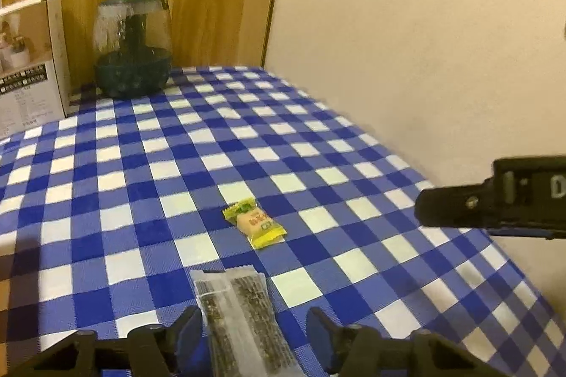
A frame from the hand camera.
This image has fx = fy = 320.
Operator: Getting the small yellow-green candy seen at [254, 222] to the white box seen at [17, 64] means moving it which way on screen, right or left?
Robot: left
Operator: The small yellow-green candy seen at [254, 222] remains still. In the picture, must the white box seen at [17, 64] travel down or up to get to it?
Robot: down
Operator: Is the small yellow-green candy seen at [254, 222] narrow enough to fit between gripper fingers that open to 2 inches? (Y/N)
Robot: Y
